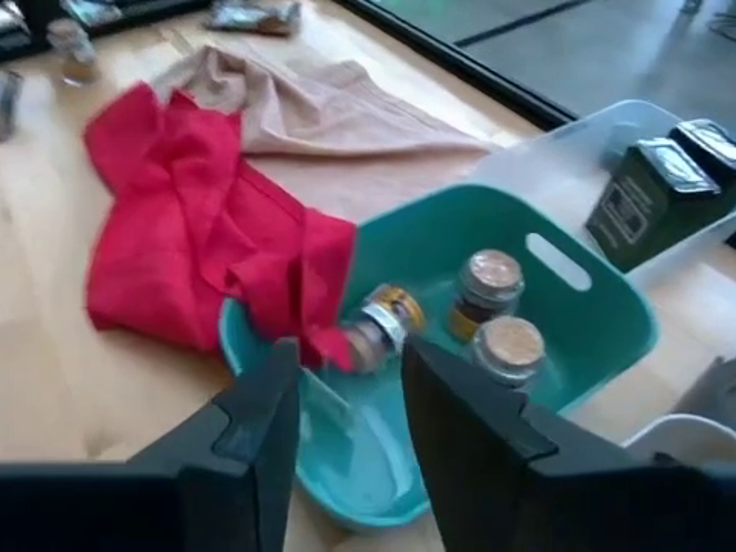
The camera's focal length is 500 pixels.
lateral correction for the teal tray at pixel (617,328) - right
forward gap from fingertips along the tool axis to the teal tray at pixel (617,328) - 149 mm
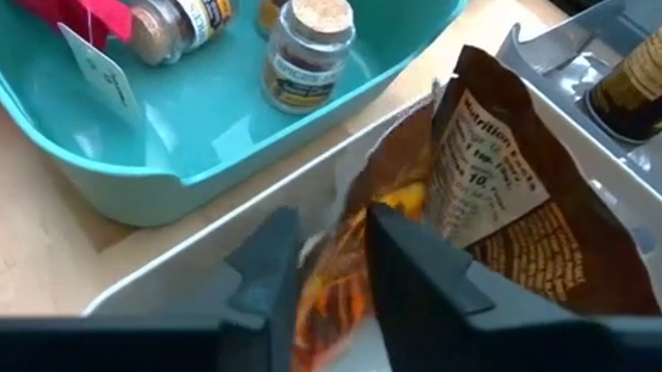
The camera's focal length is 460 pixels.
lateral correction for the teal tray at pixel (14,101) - left
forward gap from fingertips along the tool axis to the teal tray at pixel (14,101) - 42 mm
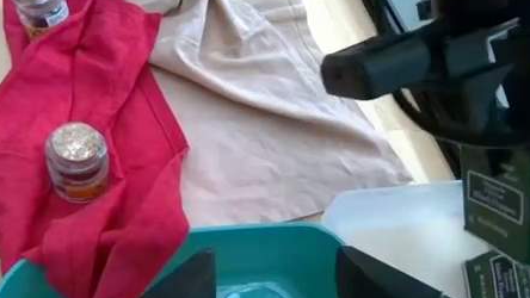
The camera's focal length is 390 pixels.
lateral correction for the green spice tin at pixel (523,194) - right
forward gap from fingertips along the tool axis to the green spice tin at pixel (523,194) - 110 mm
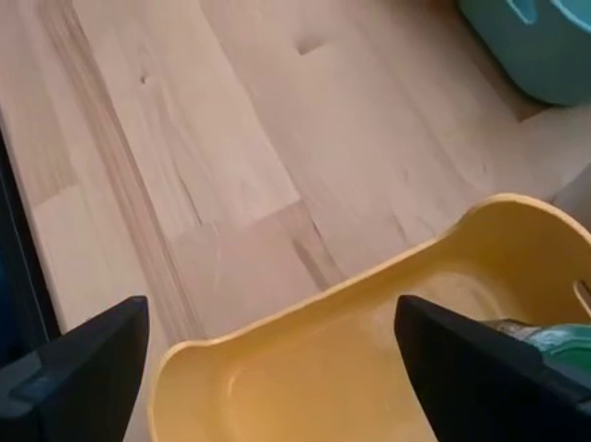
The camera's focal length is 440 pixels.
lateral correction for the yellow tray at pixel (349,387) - right
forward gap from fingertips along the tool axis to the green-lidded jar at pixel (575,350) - 26 mm
